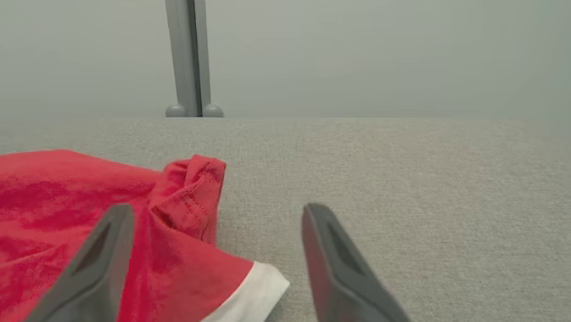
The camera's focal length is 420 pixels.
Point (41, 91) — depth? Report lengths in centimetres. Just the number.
77
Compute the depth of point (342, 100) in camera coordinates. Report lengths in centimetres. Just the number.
80
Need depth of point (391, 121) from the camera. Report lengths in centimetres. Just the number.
49
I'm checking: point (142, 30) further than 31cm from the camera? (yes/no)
Yes
